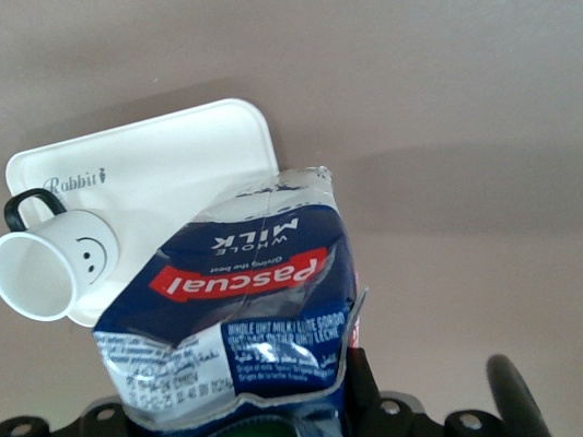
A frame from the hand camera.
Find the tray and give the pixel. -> x=176, y=155
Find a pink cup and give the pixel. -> Pink cup not visible
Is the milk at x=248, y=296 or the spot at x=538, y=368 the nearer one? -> The milk at x=248, y=296
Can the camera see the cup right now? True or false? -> True
